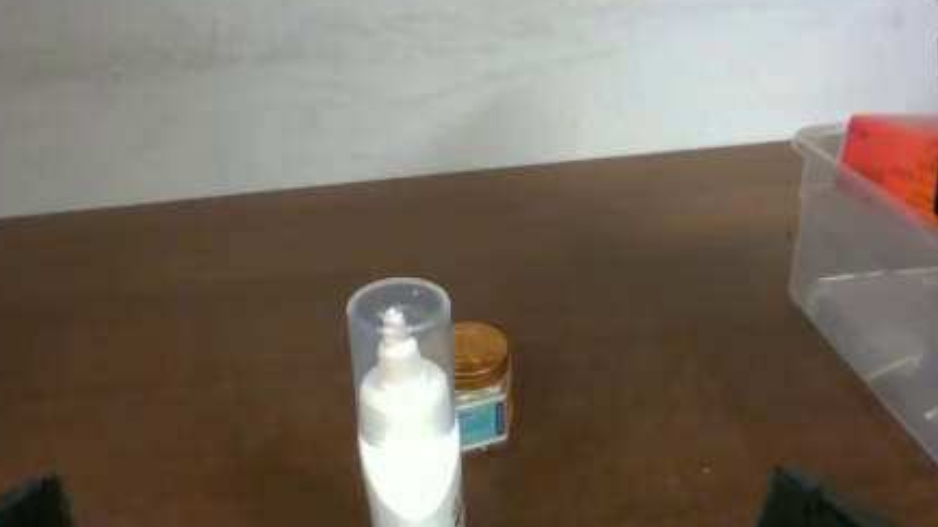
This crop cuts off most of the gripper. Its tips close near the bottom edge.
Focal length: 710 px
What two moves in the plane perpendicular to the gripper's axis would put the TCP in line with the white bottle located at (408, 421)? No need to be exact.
left: 3mm, down: 51mm

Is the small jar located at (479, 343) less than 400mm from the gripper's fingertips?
yep

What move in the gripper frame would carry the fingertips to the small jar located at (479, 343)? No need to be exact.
right: 26mm, down: 101mm, forward: 198mm

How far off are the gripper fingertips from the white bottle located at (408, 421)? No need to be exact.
96mm

